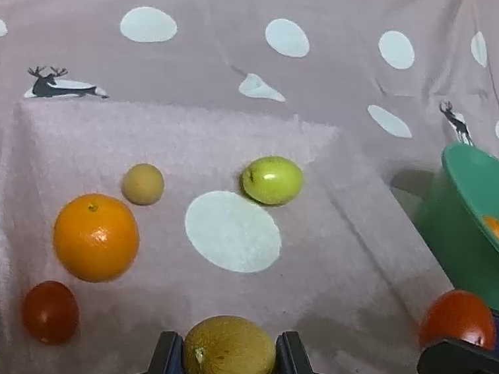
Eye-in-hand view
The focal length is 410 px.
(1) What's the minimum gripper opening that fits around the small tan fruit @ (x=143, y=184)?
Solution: 2.9 centimetres
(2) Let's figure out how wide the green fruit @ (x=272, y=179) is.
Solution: 4.8 centimetres
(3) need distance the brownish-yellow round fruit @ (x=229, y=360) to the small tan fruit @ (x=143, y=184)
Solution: 16.8 centimetres
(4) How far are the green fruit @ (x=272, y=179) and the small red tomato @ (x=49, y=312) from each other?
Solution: 17.5 centimetres
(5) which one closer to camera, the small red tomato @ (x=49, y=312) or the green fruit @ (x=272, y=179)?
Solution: The small red tomato
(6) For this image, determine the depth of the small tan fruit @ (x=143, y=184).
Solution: 25.0 centimetres
